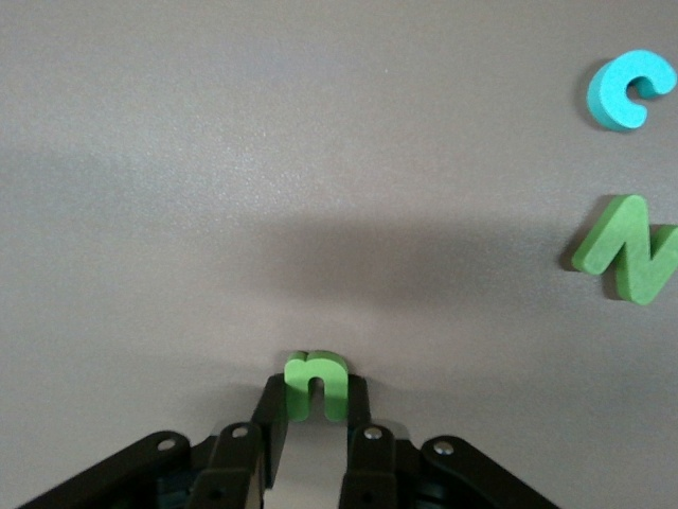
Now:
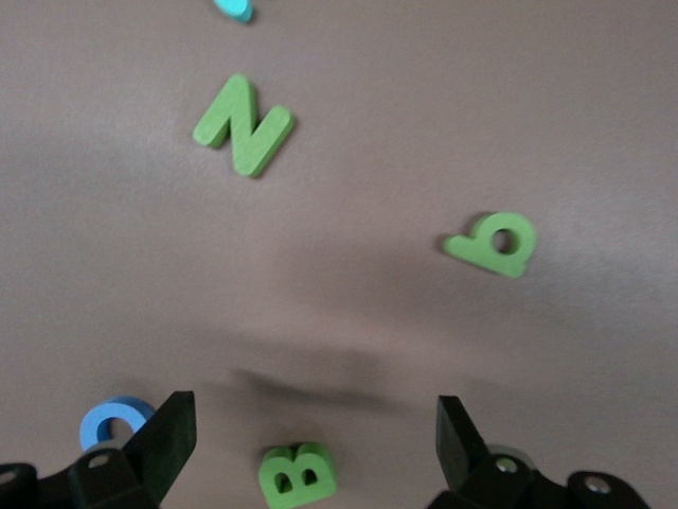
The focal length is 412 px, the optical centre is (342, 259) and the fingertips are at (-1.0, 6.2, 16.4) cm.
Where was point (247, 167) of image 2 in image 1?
[646, 295]
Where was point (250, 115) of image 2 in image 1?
[648, 238]
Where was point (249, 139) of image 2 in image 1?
[648, 264]
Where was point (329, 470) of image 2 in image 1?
out of view
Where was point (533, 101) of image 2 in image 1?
out of view
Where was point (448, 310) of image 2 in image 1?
out of view
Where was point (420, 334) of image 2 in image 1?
out of view
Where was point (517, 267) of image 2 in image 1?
out of view
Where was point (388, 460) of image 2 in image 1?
out of view
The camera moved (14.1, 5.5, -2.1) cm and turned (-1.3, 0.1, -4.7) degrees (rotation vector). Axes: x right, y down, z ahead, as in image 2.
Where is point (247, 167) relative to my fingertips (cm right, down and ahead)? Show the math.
Same point in image 1: (646, 295)
Lens distortion: small
Corrected for the turn = (646, 295) rotated by (1.3, -0.1, 4.7) degrees = (641, 310)
Parallax in x = 641 - 247 = 394 px
Pixels from centre = 641 - 342 = 299 px
Depth = (focal length * move right - pixels from centre * move ahead) / parallax = (412 * 14.1 - 299 * (-2.1)) / 394 = (5809.2 - (-627.9)) / 394 = 6437.1 / 394 = 16.3 cm
Right of the camera = (x - centre x) * depth / focal length = (247 - 342) * 16.3 / 412 = -3.8 cm
Down from the camera = (y - centre y) * depth / focal length = (167 - 259) * 16.3 / 412 = -3.6 cm
Offset = (right, down, depth) - fingertips = (-3.8, -3.6, 16.3) - (-1.0, 6.2, 16.4) = (-2.8, -9.8, -0.1) cm
If I closed now, would that point be between the fingertips? no
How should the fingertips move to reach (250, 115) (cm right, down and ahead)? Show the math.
Same point in image 1: (648, 238)
Lens distortion: small
Corrected for the turn = (648, 238) rotated by (1.3, -0.1, 4.7) degrees = (648, 254)
Parallax in x = 648 - 250 = 398 px
Pixels from centre = 648 - 342 = 306 px
Depth = (focal length * move right - pixels from centre * move ahead) / parallax = (412 * 14.1 - 306 * (-2.1)) / 398 = (5809.2 - (-642.6)) / 398 = 6451.8 / 398 = 16.2 cm
Right of the camera = (x - centre x) * depth / focal length = (250 - 342) * 16.2 / 412 = -3.6 cm
Down from the camera = (y - centre y) * depth / focal length = (115 - 259) * 16.2 / 412 = -5.7 cm
Offset = (right, down, depth) - fingertips = (-3.6, -5.7, 16.2) - (-1.0, 6.2, 16.4) = (-2.6, -11.9, -0.2) cm
If I closed now, would that point be between the fingertips? no
